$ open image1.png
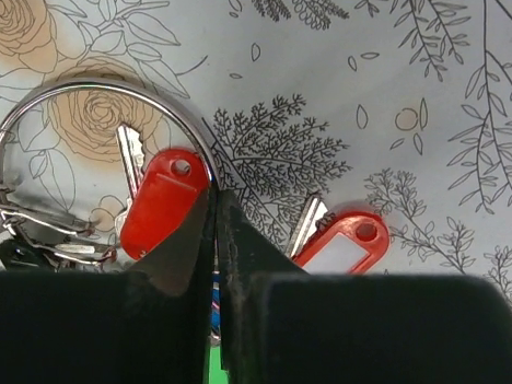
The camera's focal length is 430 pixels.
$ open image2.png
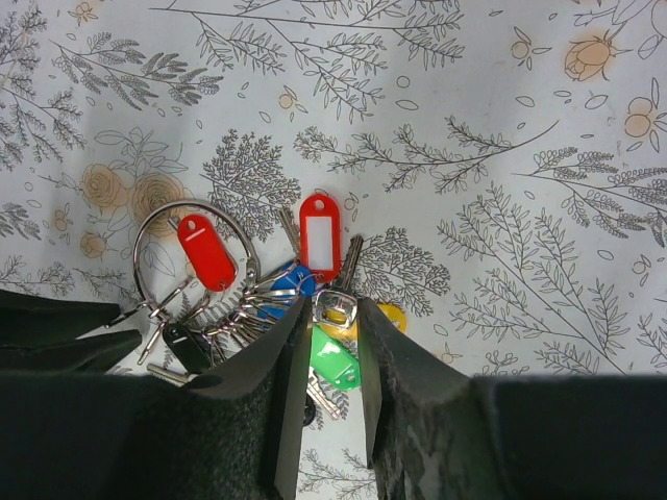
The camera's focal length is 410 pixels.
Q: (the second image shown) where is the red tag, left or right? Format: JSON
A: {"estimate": "left"}
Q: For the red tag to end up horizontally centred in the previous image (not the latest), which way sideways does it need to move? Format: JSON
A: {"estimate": "right"}
